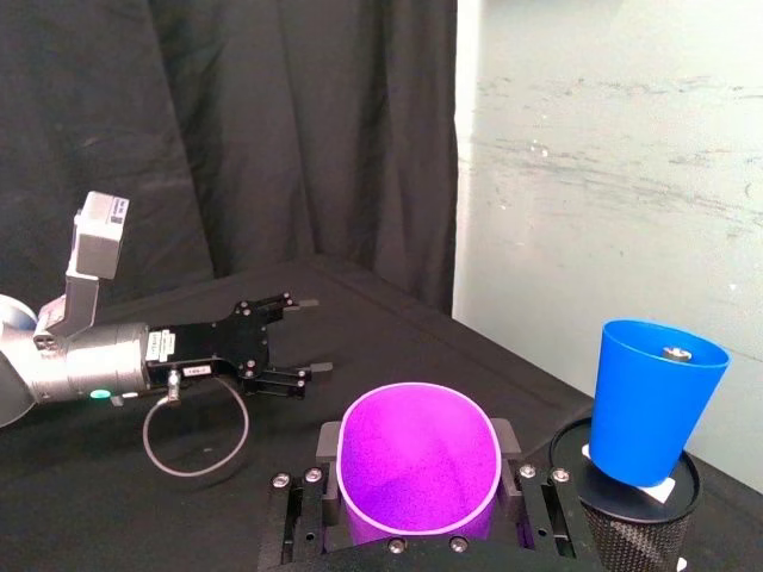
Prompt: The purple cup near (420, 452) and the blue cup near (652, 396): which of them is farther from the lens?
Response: The blue cup is further away.

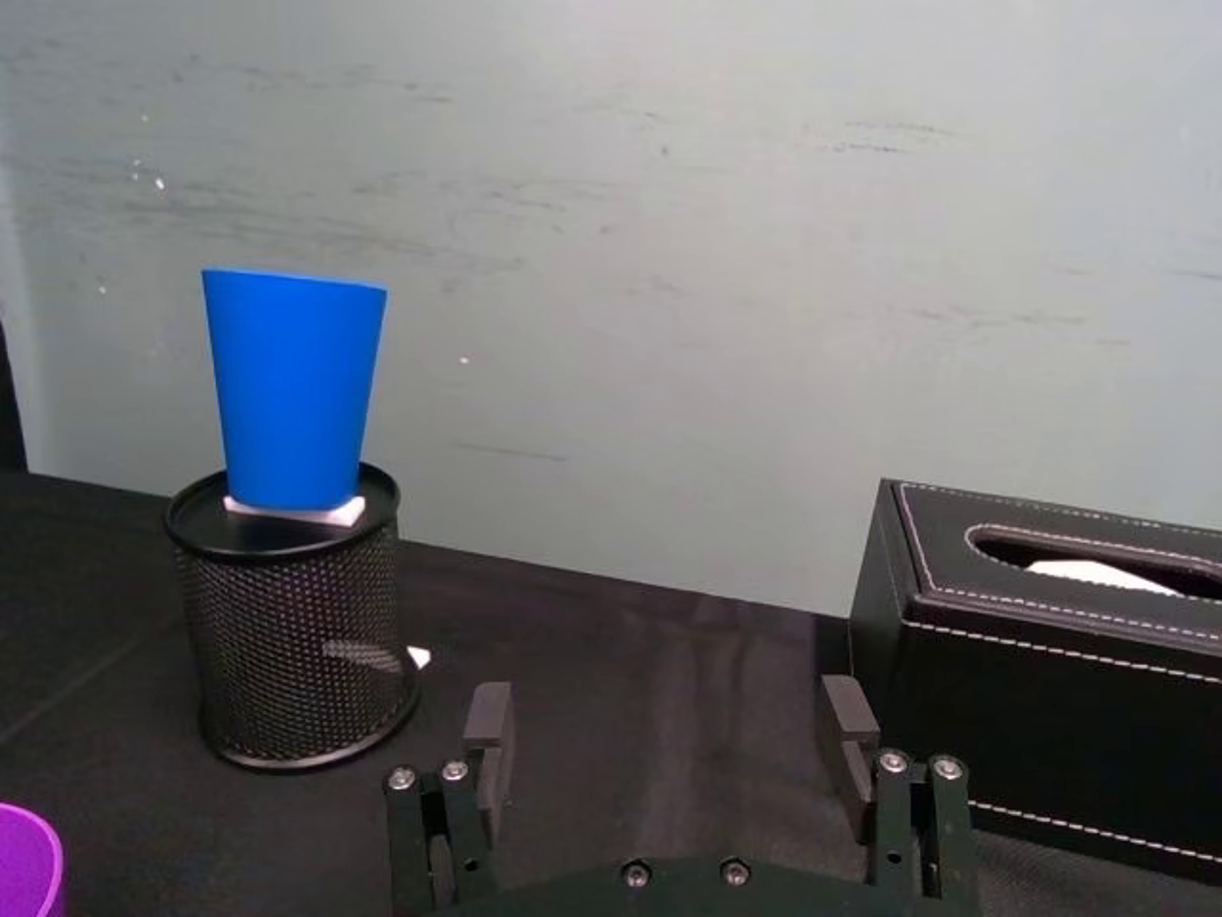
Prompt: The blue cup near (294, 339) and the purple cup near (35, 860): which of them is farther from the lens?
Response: The blue cup is further away.

